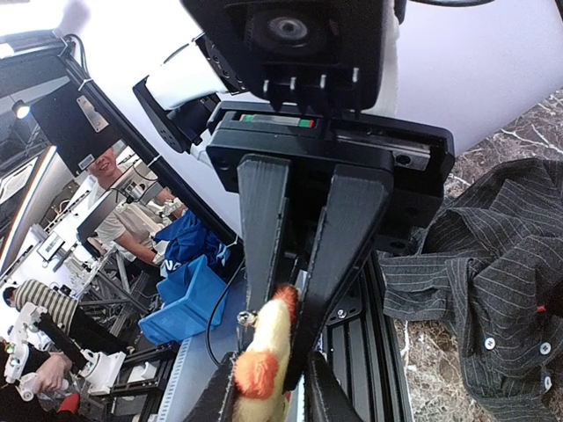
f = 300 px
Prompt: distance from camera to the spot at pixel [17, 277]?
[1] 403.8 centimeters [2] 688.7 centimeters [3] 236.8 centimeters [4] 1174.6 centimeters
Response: [3] 236.8 centimeters

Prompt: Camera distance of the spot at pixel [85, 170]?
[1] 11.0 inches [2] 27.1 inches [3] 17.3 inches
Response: [2] 27.1 inches

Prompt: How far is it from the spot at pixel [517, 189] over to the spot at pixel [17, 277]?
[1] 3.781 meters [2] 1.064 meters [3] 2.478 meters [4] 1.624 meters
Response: [1] 3.781 meters

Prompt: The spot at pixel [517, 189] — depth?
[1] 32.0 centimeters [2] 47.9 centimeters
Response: [1] 32.0 centimeters

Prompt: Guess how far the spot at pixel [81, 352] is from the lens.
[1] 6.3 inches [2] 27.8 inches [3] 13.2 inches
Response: [2] 27.8 inches

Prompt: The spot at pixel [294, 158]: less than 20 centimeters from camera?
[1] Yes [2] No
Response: [1] Yes

